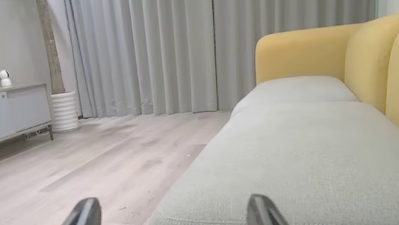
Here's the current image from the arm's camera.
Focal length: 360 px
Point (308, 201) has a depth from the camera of 0.60 metres.
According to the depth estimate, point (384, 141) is 0.90 metres from the camera.
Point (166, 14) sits 3.88 metres from the camera.
